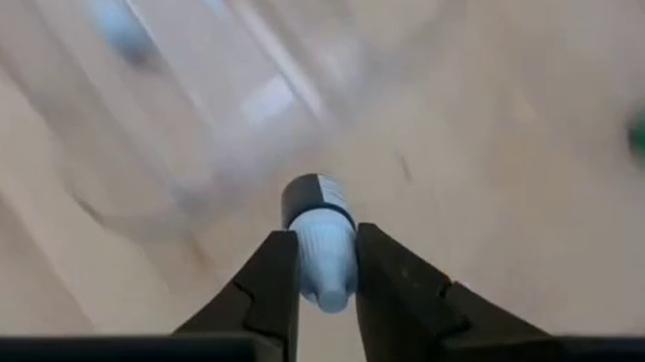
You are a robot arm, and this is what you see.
depth of the small food coloring bottle at column 322, row 240
9.9 cm
depth of pixel column 308, row 261
9.7 cm
depth of pixel column 515, row 19
29.9 cm
depth of pixel column 525, row 41
29.8 cm
depth of pixel column 350, row 171
28.0 cm
